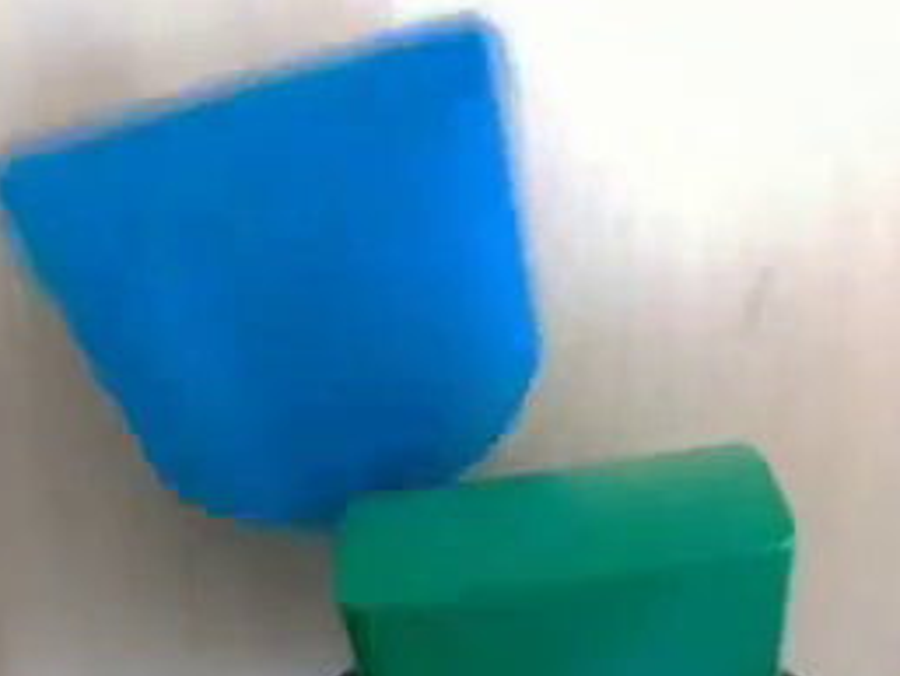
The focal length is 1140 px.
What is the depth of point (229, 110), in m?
0.086
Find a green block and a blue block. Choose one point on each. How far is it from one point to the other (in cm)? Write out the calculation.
Green block: pixel (565, 597), depth ≈ 7.5 cm
Blue block: pixel (267, 229), depth ≈ 8.9 cm
Offset in the image plane ≈ 3.5 cm
Depth offset = 8.9 - 7.5 = 1.4 cm
Distance = √(offset in the image plane² + depth offset²) = √(3.5² + 1.4²) = 3.8 cm
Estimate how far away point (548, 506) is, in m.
0.080
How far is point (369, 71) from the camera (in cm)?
8.6
